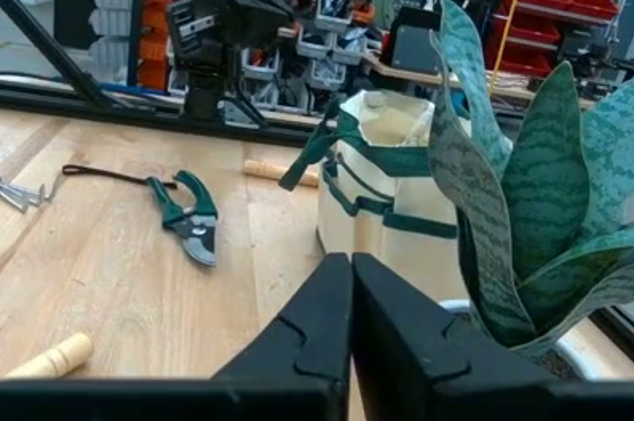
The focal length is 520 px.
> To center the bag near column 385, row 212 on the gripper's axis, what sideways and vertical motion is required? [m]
0.050 right, 0.084 down
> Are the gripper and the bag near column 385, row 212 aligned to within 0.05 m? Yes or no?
No.
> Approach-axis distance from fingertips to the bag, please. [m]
0.225
